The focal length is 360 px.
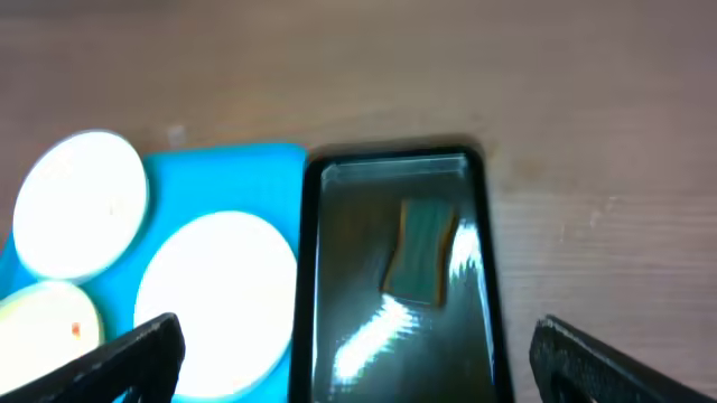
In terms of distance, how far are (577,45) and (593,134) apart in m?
0.122

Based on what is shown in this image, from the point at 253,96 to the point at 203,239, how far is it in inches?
8.11

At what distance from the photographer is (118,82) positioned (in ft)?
1.860

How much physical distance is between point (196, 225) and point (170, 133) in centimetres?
16.4

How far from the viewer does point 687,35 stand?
0.401 meters

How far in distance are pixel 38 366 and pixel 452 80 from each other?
57.9 cm

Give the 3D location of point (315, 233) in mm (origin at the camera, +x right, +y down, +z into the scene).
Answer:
(-43, 36, 394)

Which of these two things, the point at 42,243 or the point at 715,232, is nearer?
the point at 715,232

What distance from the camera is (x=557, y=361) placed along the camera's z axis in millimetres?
83

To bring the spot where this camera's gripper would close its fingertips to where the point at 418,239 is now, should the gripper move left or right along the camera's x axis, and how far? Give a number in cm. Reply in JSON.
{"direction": "right", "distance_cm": 6.4}

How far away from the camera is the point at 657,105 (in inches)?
14.89

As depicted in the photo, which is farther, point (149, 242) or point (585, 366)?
point (149, 242)

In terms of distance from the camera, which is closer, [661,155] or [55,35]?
[661,155]

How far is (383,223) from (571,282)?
186 mm

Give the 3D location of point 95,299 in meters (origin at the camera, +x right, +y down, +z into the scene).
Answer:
(-0.308, 0.118, 0.427)

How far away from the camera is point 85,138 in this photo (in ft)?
1.546

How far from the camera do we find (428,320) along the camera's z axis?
342mm

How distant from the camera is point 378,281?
1.201ft

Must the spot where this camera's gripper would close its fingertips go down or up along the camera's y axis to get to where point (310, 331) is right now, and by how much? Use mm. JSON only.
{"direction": "down", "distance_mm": 96}

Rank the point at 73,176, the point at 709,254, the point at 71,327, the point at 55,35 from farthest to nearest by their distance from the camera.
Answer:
1. the point at 55,35
2. the point at 73,176
3. the point at 71,327
4. the point at 709,254

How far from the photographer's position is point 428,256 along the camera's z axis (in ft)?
1.182

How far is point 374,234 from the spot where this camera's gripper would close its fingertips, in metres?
0.291

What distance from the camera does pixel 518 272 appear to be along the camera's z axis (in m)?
0.345

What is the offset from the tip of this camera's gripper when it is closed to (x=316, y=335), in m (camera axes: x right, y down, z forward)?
(-0.038, 0.098, 0.263)

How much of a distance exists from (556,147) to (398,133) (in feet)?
0.558

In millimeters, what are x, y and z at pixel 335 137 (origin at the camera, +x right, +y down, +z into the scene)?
(-24, -77, 446)

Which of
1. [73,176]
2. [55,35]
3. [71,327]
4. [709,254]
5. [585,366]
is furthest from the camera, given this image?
[55,35]
